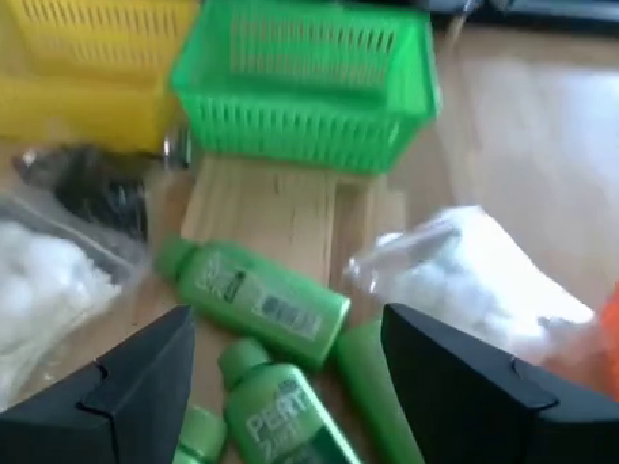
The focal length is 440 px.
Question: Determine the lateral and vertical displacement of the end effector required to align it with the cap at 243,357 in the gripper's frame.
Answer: The gripper should go 1.5 centimetres to the left and 5.7 centimetres down.

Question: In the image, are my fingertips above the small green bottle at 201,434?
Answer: Yes.

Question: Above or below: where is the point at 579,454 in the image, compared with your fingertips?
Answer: In the image, the point at 579,454 is below the fingertips.

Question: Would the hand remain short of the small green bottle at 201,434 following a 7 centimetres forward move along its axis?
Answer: no

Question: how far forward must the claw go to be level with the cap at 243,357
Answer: 6.5 centimetres along the approach axis.

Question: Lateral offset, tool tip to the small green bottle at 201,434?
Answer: Something like 3.1 centimetres to the left.

